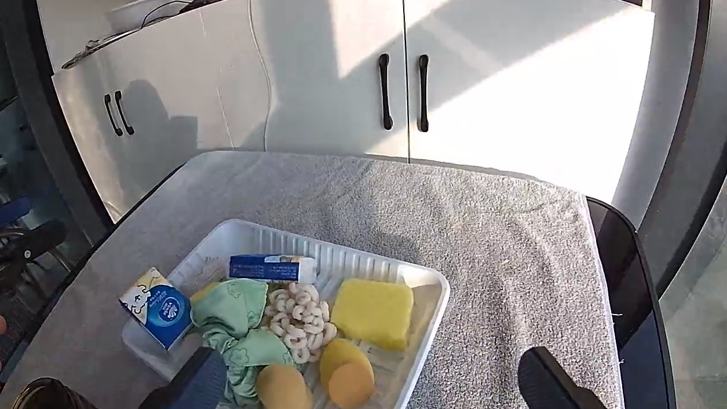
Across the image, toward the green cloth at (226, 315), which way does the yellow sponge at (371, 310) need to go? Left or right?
Left.
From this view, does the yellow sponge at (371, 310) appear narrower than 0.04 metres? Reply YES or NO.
NO.
